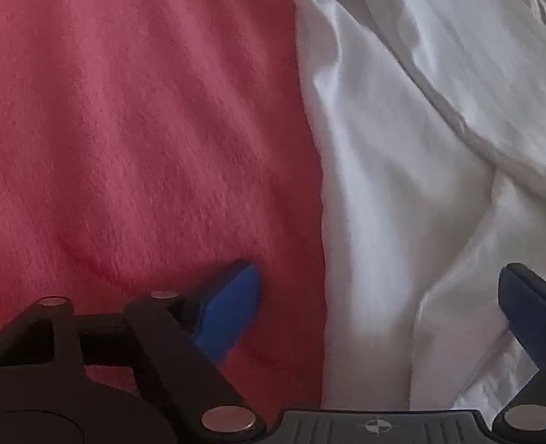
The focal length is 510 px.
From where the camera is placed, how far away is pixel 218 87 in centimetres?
17.5

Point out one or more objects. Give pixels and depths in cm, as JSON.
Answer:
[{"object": "white garment", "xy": [466, 110], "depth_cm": 23.0}]

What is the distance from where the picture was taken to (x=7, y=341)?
0.085 meters

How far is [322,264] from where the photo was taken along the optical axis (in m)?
0.167

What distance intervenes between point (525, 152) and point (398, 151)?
8.4 centimetres

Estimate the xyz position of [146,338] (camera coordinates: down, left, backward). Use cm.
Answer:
(2.1, 2.3, -8.7)

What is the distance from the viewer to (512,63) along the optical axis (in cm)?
26.5

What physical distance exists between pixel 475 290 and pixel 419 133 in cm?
7.2

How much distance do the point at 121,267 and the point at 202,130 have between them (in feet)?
0.178

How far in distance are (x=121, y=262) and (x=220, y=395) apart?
79 mm

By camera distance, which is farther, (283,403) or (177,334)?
(283,403)

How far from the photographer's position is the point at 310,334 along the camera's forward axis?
0.512 ft

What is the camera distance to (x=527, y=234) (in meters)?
0.205

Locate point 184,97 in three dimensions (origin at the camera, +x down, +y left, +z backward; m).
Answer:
(-0.041, 0.031, -0.169)

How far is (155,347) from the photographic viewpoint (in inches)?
3.31

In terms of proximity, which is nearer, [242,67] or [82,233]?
[82,233]

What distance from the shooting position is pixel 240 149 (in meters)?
0.170

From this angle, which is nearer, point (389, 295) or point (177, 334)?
point (177, 334)
